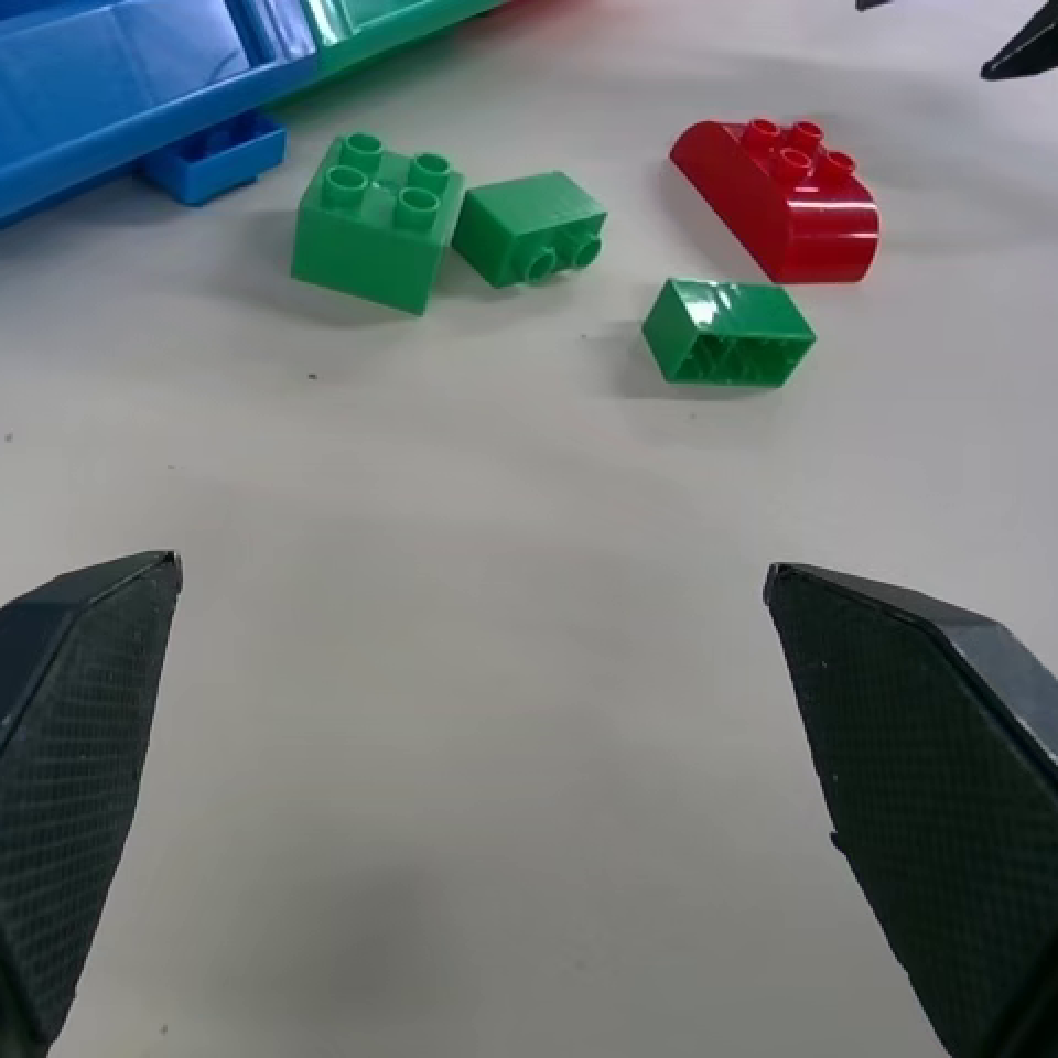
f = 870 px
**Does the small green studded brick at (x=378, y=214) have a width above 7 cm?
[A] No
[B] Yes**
[A]

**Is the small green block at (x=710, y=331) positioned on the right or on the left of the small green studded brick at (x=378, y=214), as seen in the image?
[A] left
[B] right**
[B]

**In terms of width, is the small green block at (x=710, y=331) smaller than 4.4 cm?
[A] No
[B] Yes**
[B]

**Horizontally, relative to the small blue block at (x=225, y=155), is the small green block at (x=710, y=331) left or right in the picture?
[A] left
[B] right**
[B]

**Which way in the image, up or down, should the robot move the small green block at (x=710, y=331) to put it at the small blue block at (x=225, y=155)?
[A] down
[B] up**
[B]

